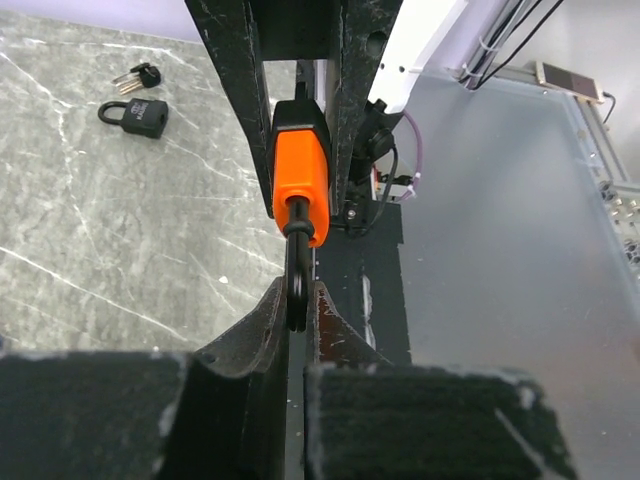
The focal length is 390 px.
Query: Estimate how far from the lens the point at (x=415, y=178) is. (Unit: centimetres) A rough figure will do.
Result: Roughly 59 centimetres.
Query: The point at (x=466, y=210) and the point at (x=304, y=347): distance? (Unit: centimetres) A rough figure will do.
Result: Looks like 56 centimetres.
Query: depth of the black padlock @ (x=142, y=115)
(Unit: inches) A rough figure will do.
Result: 21 inches.
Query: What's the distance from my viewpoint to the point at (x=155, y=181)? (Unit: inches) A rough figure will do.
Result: I'd estimate 20 inches.
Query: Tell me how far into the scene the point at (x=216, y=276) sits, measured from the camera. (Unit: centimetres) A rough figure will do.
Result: Depth: 47 centimetres.
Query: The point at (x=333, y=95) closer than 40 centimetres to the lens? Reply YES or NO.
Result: YES
